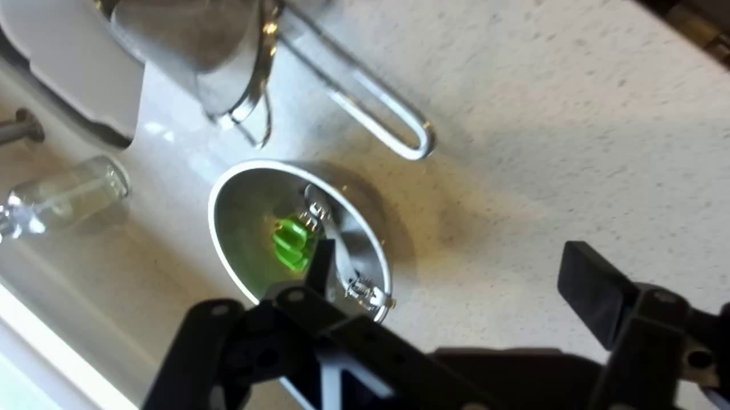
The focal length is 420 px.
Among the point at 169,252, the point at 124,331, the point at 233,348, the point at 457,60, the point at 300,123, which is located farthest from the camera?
the point at 169,252

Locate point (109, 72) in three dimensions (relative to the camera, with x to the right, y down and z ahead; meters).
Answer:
(-0.323, -0.168, 0.524)

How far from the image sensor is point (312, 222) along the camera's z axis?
420 millimetres

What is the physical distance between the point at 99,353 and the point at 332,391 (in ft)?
1.88

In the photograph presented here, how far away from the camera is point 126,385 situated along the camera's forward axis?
523 mm

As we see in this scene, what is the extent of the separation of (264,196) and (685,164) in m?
0.35

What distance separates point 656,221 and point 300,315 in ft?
0.97

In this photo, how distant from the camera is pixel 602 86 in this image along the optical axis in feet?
0.89

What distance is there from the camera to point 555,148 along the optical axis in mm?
304

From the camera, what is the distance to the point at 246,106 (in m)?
0.23

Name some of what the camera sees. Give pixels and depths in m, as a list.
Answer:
- soap bottle (68,193): 0.534 m
- bowl (242,210): 0.430 m

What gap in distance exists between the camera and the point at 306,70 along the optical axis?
0.37 m

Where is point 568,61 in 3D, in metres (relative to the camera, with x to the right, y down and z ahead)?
(0.131, -0.095, 0.273)

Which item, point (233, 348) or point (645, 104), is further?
point (645, 104)

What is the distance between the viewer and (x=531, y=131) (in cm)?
30.6

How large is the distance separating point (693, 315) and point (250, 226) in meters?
0.40

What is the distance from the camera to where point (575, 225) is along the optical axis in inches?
12.85
